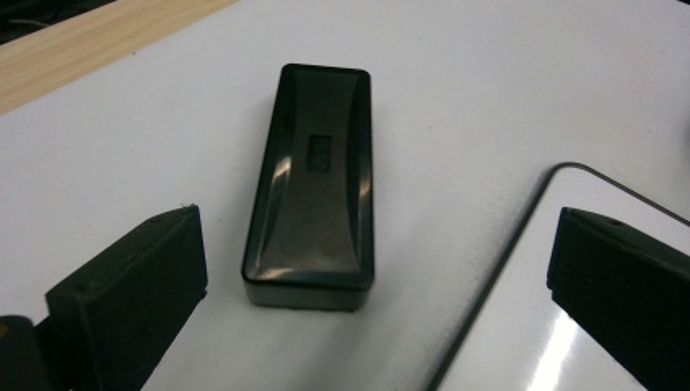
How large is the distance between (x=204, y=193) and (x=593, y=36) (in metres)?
0.325

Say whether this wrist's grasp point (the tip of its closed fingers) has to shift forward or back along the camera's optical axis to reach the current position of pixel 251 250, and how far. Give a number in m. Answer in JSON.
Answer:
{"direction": "forward", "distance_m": 0.019}

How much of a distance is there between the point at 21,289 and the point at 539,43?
1.159ft

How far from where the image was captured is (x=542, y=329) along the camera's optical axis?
14.9cm

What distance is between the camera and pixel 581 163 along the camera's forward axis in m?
0.211

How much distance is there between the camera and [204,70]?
222 mm

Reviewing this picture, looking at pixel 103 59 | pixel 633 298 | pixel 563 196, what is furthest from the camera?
pixel 103 59

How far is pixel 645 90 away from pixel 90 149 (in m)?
0.364

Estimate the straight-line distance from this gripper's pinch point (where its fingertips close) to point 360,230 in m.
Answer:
0.027

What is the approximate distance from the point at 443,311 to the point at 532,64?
8.15 inches

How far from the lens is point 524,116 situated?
0.752ft

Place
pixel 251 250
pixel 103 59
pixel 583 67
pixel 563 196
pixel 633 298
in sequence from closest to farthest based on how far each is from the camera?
pixel 633 298 < pixel 251 250 < pixel 563 196 < pixel 103 59 < pixel 583 67

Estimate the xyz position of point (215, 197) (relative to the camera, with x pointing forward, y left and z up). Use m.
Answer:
(0.174, 0.064, -0.001)

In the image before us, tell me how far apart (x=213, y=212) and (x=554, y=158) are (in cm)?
19.5

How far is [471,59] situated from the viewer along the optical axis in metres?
0.257

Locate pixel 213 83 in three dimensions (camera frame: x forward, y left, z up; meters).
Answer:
(0.217, 0.081, 0.069)

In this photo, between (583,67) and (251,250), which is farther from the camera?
(583,67)

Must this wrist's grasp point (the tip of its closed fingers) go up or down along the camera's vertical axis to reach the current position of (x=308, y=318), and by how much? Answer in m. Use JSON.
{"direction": "down", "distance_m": 0.044}

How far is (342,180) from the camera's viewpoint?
152 mm

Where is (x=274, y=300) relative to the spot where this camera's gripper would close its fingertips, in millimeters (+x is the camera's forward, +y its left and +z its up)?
(26, 38, -34)

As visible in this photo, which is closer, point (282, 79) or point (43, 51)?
point (282, 79)

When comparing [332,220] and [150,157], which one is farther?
[150,157]

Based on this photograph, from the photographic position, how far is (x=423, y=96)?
0.752 ft

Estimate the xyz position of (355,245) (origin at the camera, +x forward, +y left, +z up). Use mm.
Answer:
(137, -4, -19)

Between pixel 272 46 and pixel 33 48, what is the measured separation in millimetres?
158

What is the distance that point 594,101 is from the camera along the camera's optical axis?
24.5 centimetres

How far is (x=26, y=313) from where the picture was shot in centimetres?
13.8
